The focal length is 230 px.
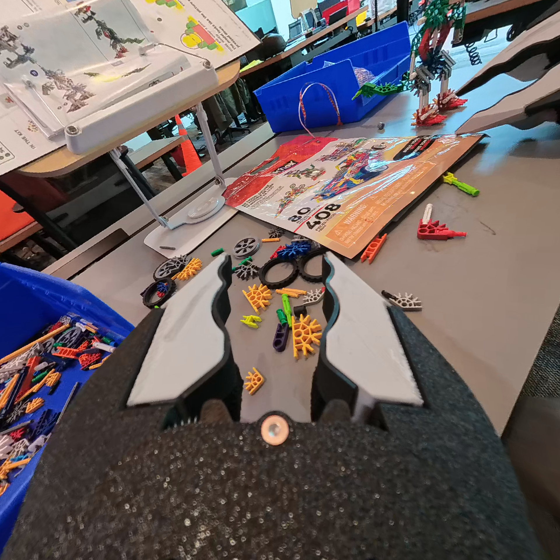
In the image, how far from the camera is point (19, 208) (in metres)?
1.145

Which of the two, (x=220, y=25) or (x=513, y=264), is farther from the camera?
(x=220, y=25)

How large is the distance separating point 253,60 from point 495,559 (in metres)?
3.138

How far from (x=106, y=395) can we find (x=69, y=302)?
208mm

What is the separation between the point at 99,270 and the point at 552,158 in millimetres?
637

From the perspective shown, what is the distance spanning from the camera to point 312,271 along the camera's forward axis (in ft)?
0.785

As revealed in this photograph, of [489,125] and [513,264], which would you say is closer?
[513,264]

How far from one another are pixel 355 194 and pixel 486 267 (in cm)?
15.1

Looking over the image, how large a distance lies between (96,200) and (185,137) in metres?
0.872

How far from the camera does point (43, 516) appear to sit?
0.043 m

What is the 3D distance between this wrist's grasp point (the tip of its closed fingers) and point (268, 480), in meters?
0.120

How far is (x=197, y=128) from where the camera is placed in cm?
479.0

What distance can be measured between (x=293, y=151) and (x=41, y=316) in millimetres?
496

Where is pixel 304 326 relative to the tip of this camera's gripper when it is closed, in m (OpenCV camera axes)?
(0.020, 0.054, 0.042)

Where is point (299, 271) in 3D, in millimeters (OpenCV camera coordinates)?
(19, -9, 236)

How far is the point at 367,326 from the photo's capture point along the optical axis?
83 mm

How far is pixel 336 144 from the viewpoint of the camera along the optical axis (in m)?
0.421

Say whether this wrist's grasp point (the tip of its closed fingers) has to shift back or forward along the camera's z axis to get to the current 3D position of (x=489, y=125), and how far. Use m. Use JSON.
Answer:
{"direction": "forward", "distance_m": 0.105}

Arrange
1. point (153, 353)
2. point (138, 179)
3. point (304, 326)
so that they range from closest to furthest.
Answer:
point (153, 353) → point (304, 326) → point (138, 179)

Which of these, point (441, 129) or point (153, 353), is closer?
point (153, 353)

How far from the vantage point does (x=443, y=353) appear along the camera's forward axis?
150 mm

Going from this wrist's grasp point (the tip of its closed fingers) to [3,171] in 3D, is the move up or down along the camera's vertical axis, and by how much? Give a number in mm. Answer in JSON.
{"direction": "up", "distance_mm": 99}

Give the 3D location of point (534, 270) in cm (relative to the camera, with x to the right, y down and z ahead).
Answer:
(17.8, -0.7, 16.4)

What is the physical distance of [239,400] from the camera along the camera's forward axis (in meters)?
0.174

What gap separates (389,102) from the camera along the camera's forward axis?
0.496 metres

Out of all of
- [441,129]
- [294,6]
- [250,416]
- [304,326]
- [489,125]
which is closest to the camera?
[250,416]

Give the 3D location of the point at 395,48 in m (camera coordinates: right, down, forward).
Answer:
(0.249, -0.501, 0.508)
